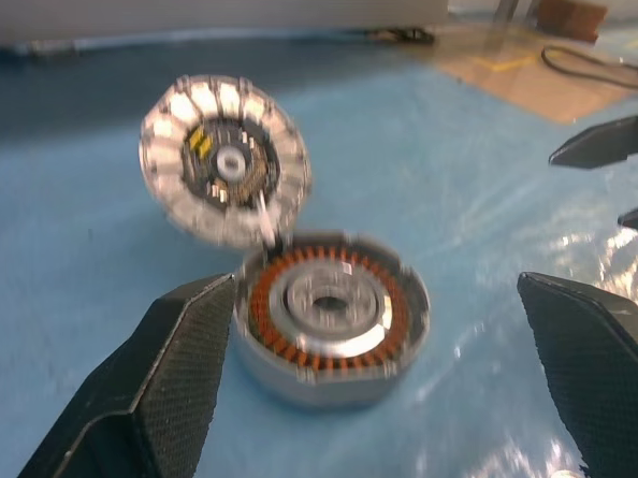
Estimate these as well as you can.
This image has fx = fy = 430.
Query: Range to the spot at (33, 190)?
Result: 280 mm
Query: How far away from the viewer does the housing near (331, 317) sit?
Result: 186 mm
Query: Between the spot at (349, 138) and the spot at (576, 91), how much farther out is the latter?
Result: 208 mm
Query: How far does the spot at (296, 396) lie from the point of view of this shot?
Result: 172 mm
